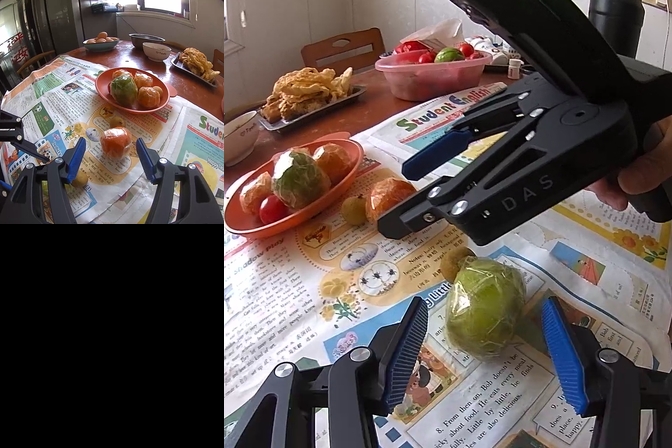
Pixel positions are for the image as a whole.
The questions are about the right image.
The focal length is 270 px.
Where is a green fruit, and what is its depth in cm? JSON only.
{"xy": [487, 305], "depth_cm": 11.4}
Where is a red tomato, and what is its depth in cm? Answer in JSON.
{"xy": [273, 209], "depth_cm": 17.5}
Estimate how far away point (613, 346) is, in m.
0.134
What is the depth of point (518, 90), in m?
0.153
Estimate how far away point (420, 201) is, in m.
0.136
